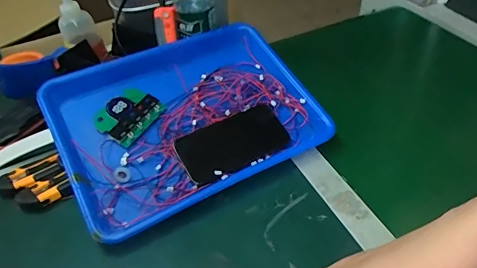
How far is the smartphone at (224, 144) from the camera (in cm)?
55.1
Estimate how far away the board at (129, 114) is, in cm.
56.7
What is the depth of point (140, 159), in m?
0.54
